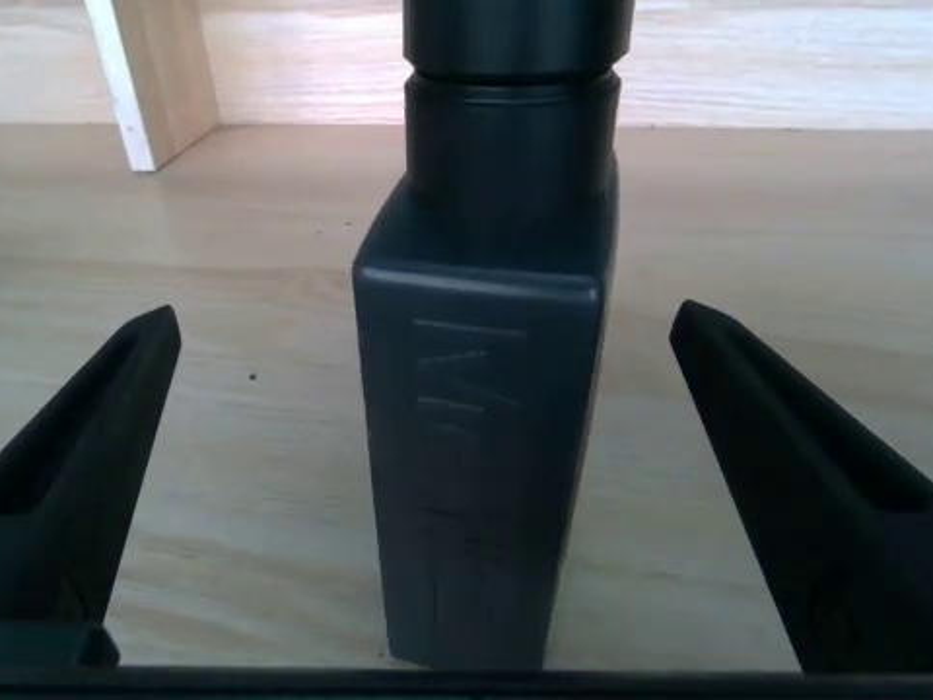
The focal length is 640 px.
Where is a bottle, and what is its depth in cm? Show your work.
Pixel: (483, 389)
Opposite edges: (356, 319), (604, 340)
Span in the image = √((604 − 356)² + (340 − 319)²) = 249 px
Physical span ≈ 3.1 cm
Distance = focal length × physical span / span in the image = 640 × 3.1 / 249 = 8.0 cm
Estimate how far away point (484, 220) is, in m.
0.082
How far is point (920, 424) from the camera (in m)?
0.191
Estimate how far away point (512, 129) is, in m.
0.075
